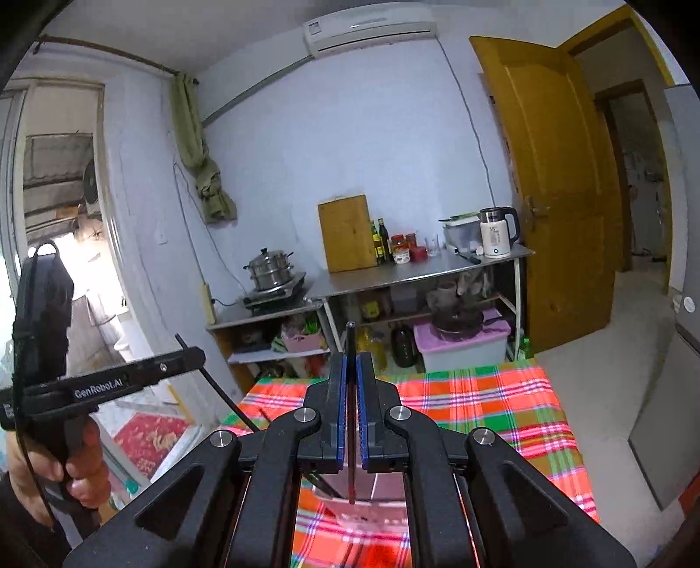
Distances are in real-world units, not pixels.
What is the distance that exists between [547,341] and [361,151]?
1681 millimetres

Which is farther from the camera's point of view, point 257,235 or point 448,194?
point 257,235

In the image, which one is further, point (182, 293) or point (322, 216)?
point (322, 216)

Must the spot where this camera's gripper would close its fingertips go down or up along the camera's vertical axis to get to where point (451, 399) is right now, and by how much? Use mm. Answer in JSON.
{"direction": "down", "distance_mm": 183}

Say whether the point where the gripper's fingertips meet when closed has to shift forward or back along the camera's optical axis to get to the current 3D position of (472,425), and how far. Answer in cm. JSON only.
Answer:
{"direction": "forward", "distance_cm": 27.1}

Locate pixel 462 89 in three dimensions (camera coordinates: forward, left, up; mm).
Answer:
(1238, -734, 1304)

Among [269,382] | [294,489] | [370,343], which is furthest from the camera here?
[370,343]

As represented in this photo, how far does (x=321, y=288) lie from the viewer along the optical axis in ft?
4.76

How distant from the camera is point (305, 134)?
148.9cm

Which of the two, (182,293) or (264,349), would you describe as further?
(264,349)

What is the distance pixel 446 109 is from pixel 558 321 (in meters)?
1.50

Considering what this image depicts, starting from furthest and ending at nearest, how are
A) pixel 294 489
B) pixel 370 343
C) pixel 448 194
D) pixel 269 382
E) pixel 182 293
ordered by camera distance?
pixel 370 343
pixel 448 194
pixel 182 293
pixel 269 382
pixel 294 489

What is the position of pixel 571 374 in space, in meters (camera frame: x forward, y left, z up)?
(1.112, -1.302, -0.473)

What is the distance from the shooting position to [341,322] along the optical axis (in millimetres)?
1534

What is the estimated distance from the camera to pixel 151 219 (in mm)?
1110

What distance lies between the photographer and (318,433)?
0.239 feet

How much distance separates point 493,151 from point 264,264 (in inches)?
62.31

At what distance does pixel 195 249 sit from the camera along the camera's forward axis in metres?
1.42

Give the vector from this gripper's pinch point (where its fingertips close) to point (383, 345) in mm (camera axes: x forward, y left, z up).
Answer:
(1660, -242, -316)

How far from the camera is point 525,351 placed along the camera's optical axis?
125.2cm

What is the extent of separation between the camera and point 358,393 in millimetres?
91

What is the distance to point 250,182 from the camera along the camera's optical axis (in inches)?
64.06

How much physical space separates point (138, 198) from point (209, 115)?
2.918 ft

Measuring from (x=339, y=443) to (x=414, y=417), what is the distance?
0.080 ft

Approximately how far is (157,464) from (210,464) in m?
1.96

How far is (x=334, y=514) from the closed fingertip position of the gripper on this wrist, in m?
0.35

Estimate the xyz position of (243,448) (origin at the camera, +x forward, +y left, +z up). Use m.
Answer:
(0.068, 0.032, -0.047)
